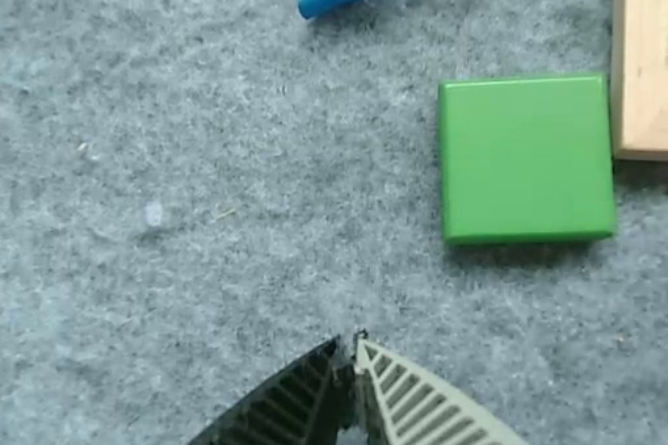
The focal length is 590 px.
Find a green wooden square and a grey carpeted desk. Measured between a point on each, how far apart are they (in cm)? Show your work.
Green wooden square: pixel (528, 156), depth ≈ 12.4 cm
Grey carpeted desk: pixel (135, 211), depth ≈ 14.0 cm
Gap across the image ≈ 8.9 cm
Depth gap = 14.0 − 12.4 = 1.6 cm
Total distance = √(gap across the image² + depth gap²) = √(8.9² + 1.6²) = 9.0 cm
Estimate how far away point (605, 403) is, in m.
0.129
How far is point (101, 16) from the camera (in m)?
0.144
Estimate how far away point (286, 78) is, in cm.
13.9
